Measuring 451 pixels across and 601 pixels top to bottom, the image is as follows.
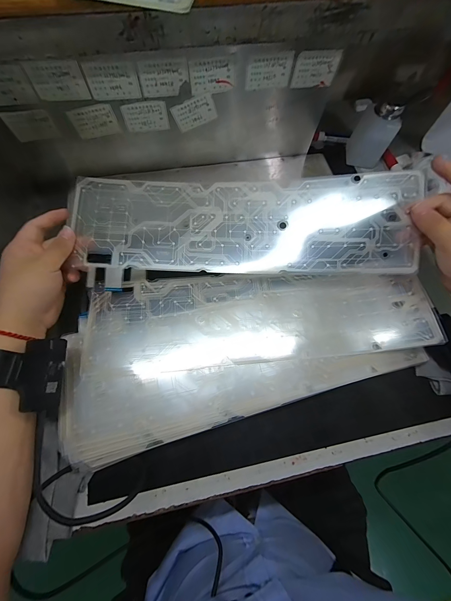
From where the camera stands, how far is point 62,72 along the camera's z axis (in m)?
0.295

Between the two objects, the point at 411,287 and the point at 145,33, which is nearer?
the point at 145,33

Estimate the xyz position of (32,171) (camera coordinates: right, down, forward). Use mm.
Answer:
(-314, -209, 411)

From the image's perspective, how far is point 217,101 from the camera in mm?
352

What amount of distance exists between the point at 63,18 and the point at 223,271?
0.798 feet

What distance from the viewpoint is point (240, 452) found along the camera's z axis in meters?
0.292

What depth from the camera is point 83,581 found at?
0.390 metres

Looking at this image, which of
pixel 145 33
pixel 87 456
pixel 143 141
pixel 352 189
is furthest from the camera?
pixel 143 141

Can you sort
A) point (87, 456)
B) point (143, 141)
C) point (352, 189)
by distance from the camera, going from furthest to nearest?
point (143, 141)
point (352, 189)
point (87, 456)

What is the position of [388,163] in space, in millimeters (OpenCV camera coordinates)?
(305, -256, 474)

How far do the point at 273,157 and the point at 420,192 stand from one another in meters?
0.250

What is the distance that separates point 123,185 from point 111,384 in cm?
25.3

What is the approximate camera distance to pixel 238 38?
21.4cm

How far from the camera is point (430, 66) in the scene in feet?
1.779

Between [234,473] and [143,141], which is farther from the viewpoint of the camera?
[143,141]

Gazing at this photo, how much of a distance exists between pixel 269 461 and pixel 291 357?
0.394 ft

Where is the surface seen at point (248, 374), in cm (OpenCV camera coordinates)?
(2.7, 8.8, 30.1)

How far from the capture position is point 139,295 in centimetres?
33.5

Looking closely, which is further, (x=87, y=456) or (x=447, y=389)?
(x=447, y=389)

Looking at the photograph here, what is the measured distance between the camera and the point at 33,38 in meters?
0.189

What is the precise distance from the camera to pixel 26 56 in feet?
0.655

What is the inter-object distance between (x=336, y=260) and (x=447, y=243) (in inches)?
4.32

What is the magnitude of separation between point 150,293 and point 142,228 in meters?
0.084
